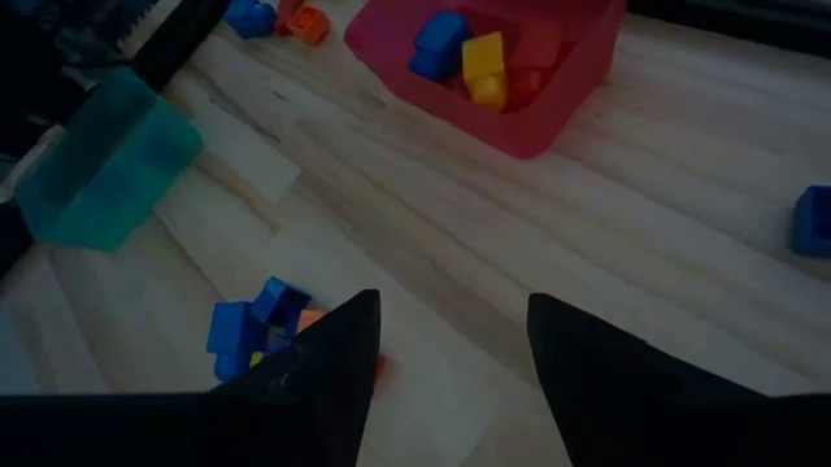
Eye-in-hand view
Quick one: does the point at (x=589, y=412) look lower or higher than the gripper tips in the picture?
Lower
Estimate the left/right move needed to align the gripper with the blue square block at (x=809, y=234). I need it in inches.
right 7.6
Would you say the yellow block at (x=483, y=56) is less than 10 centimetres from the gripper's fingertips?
No
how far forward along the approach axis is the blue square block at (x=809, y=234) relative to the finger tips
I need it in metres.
0.108
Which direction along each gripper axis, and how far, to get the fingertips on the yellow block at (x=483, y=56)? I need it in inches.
right 1.5, up 2.8, forward 9.9
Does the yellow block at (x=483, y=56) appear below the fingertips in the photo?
No
